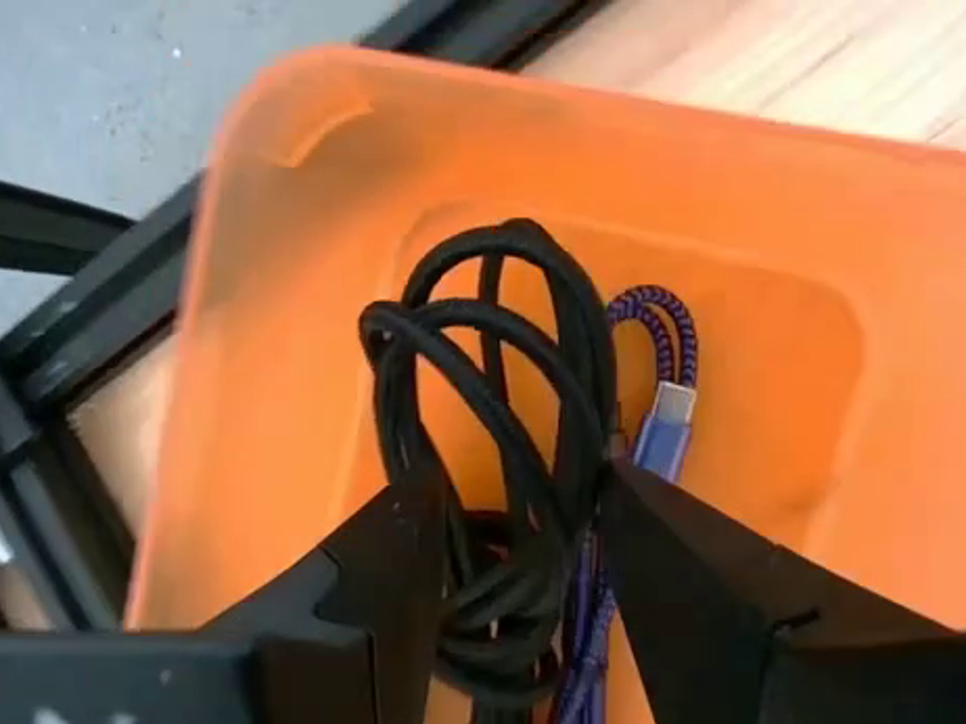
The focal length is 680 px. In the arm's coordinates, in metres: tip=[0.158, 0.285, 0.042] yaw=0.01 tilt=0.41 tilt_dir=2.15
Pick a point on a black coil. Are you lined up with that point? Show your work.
Black coil: pixel (500, 597)
Where the gripper would land: (532, 493)
Gap right in the picture ≈ -0.006 m
Gap up in the picture ≈ -0.020 m
Picture right, in the arm's axes = (cos(yaw), sin(yaw)) = (cos(0.01), sin(0.01)) = (1.000, 0.010)
Picture up, in the arm's axes = (-sin(yaw), cos(yaw)) = (-0.010, 1.000)
Move = gap right * picture right + gap up * picture up = -0.006 * (1.000, 0.010) + (-0.020) * (-0.010, 1.000) = (-0.006, -0.020) m
Target = tip + move = (0.158, 0.285) + (-0.006, -0.020) = (0.152, 0.265) m
Distance to move = sqrt((-0.006)^2 + (-0.020)^2) = 0.021 m
Lined up (within 0.02 m)? 0.021 >= 0.02, so no
